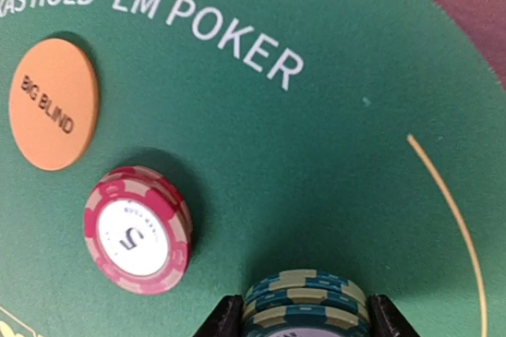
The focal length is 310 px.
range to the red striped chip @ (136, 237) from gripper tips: 0.06 m.
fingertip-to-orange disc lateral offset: Left: 0.09 m.
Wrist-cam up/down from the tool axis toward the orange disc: Up.
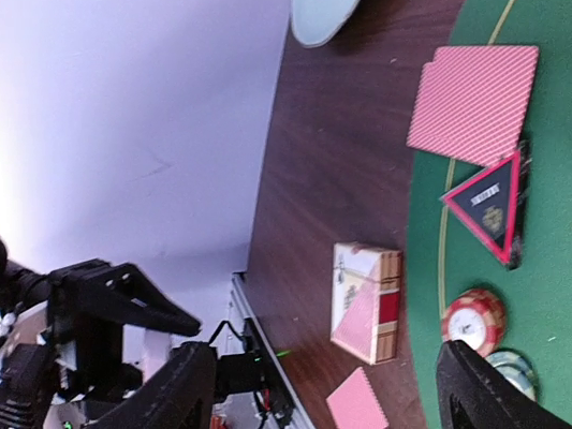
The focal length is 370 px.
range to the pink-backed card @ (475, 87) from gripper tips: 0.18 m.
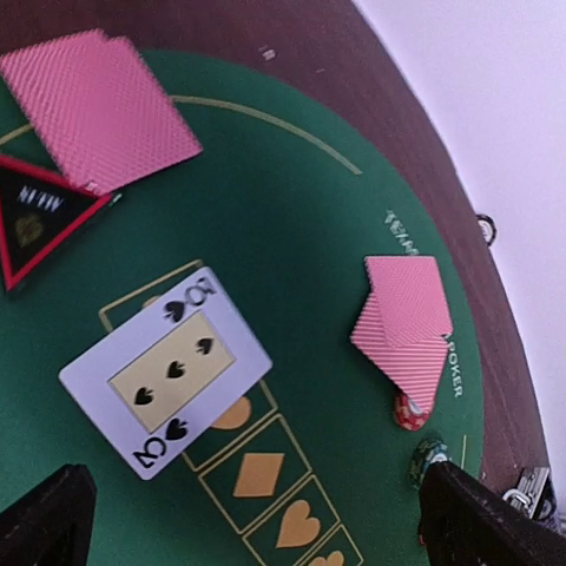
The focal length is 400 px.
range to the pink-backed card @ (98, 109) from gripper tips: 0.18 m.
